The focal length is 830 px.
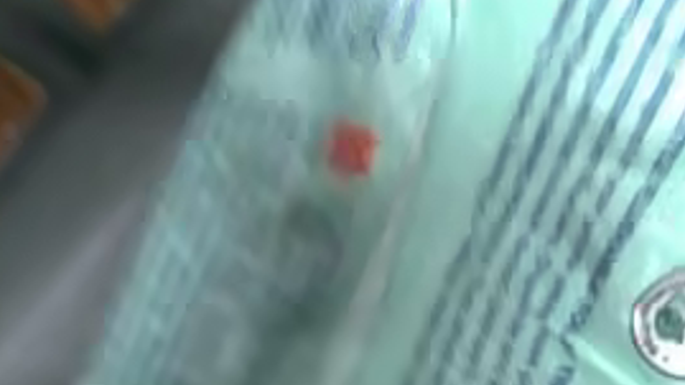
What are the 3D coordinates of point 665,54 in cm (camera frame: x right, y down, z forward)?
(3.5, -1.5, 9.0)

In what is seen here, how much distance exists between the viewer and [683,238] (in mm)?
87

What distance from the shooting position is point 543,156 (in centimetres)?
9.1

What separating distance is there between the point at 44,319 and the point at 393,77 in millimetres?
70

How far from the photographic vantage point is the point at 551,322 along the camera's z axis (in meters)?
0.088

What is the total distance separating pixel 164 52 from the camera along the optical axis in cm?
13.5

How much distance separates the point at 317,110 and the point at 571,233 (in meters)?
0.032

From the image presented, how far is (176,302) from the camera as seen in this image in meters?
0.097

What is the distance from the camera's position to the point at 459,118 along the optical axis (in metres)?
0.094

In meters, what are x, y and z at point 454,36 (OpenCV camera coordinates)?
(0.013, -0.017, 0.095)

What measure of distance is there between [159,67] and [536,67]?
0.065 metres

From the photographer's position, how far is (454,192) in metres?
0.093

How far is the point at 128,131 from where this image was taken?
0.133 meters

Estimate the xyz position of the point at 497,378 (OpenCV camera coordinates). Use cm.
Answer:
(1.7, 2.0, 8.8)

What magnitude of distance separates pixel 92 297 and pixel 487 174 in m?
0.069

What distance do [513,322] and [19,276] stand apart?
8.0cm

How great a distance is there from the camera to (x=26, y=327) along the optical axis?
0.421ft
